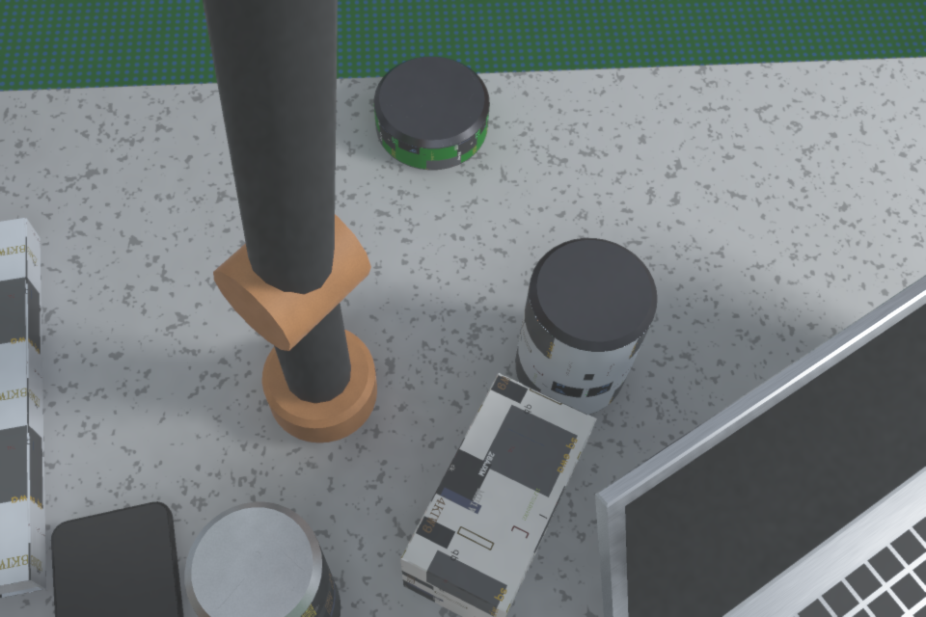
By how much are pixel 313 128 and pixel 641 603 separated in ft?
0.935

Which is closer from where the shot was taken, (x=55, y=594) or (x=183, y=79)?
(x=55, y=594)

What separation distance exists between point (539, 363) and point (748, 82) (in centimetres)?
33.4

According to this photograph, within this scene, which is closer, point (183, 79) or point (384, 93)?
point (384, 93)

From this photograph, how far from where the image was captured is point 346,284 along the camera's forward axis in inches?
19.42

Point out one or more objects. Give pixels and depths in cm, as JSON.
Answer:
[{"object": "can", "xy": [585, 322], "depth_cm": 55.0}]

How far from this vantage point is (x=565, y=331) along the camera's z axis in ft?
1.794

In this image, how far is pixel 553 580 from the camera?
59.2 cm

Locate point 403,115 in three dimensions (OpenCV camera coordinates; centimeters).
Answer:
(-4.3, -13.9, 70.5)

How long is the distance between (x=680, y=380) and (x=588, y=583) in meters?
0.151

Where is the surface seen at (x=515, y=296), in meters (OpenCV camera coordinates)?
(0.037, -0.008, 0.681)

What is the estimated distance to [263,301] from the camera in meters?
0.465

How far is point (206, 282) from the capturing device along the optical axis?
67.8cm

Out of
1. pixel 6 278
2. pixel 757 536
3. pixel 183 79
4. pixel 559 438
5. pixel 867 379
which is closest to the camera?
pixel 867 379

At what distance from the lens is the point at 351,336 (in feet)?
2.049

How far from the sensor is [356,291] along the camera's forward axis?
2.226ft

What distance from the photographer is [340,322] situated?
540mm

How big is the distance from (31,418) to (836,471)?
47.5 centimetres
